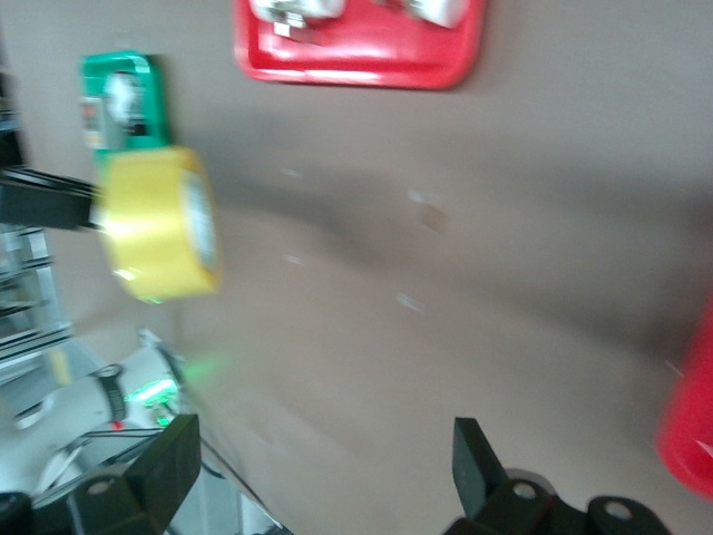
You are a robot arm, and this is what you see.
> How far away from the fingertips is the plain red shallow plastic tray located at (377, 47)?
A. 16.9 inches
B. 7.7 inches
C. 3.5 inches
A.
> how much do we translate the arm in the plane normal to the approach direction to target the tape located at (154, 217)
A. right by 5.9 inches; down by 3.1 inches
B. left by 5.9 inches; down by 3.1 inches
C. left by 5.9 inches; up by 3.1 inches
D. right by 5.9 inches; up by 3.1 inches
C.
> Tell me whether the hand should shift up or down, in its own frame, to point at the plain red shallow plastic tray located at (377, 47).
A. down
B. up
B.
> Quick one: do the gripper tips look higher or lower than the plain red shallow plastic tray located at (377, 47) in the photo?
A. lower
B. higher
A.
